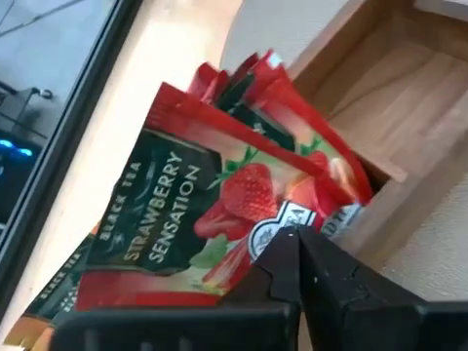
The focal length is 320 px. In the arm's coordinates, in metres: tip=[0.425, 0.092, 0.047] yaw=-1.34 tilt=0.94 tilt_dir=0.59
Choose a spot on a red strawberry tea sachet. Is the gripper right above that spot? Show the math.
Red strawberry tea sachet: pixel (201, 208)
Spot straight below the gripper: (293, 233)
Error right in the image ≈ -0.023 m
Error up in the image ≈ 0.004 m
Image right, in the arm's axes = (cos(yaw), sin(yaw)) = (cos(-1.34), sin(-1.34)) = (0.229, -0.973)
Image up, in the arm's axes = (-sin(yaw), cos(yaw)) = (0.973, 0.229)
Move = error right · image right + error up · image up = -0.023 · (0.229, -0.973) + 0.004 · (0.973, 0.229) = (-0.001, 0.023) m
New position = tip + move = (0.425, 0.092) + (-0.001, 0.023) = (0.424, 0.115) m
Distance to move = √((-0.001)² + 0.023²) = 0.023 m
Lined up (within 0.02 m)? 0.023 ≥ 0.02, so no
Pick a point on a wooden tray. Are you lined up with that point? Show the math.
Wooden tray: pixel (420, 79)
Spot straight below the gripper: (293, 233)
Error right in the image ≈ 0.059 m
Error up in the image ≈ 0.088 m
Image right, in the arm's axes = (cos(yaw), sin(yaw)) = (cos(-1.34), sin(-1.34)) = (0.229, -0.973)
Image up, in the arm's axes = (-sin(yaw), cos(yaw)) = (0.973, 0.229)
Move = error right · image right + error up · image up = 0.059 · (0.229, -0.973) + 0.088 · (0.973, 0.229) = (0.099, -0.037) m
New position = tip + move = (0.425, 0.092) + (0.099, -0.037) = (0.524, 0.055) m
Distance to move = √(0.099² + (-0.037)²) = 0.106 m
Lined up (within 0.02 m)? 0.106 ≥ 0.02, so no
